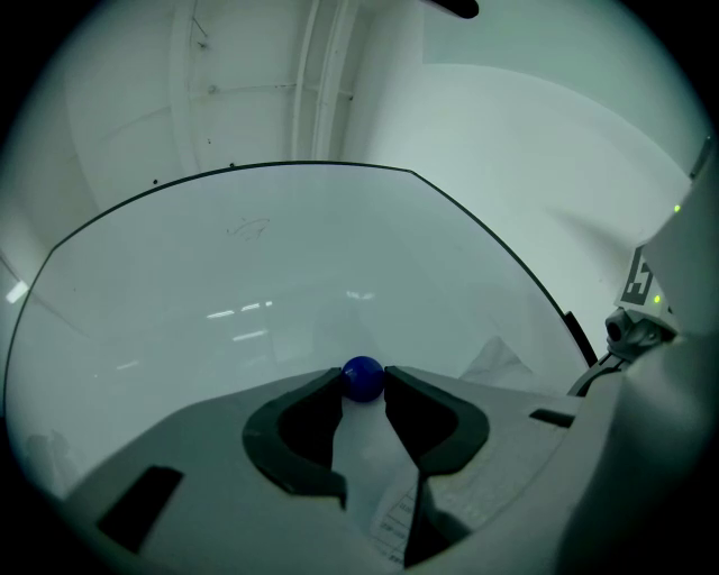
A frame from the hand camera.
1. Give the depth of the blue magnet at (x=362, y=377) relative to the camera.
Roughly 10.2 centimeters
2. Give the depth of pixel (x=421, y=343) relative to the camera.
Roughly 13.3 centimeters
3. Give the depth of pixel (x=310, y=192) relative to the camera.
Roughly 26.0 centimeters
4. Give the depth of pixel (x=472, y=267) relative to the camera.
Roughly 21.9 centimeters
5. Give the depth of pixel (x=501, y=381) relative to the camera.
Roughly 12.1 centimeters
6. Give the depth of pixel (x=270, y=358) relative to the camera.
Roughly 10.5 centimeters
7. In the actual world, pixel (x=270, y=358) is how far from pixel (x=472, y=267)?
Roughly 26.4 centimeters
